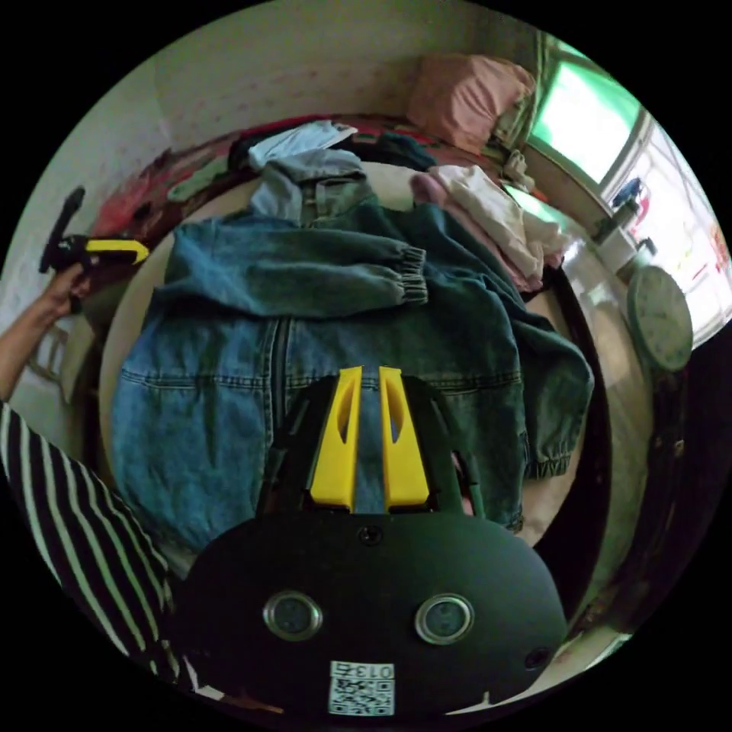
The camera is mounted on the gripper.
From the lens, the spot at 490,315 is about 24.2 centimetres away.
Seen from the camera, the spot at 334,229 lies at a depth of 31.5 centimetres.
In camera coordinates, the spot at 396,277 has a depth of 26.7 centimetres.
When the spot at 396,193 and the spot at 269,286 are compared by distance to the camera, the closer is the spot at 269,286.
